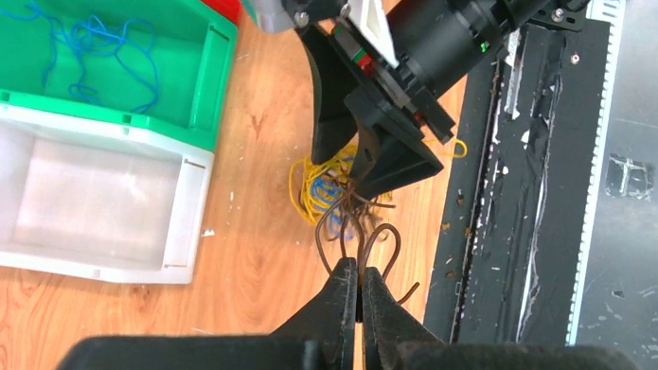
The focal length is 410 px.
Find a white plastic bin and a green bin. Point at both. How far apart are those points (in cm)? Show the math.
White plastic bin: at (79, 192), depth ≈ 38.2 cm
Green bin: at (7, 53), depth ≈ 33.0 cm
Gap in the image plane ≈ 11.3 cm
Depth gap = 38.2 - 33.0 = 5.2 cm
Distance = √(gap in the image plane² + depth gap²) = √(11.3² + 5.2²) = 12.4 cm
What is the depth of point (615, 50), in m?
0.459
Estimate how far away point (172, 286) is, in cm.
38.9
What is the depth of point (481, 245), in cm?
43.0
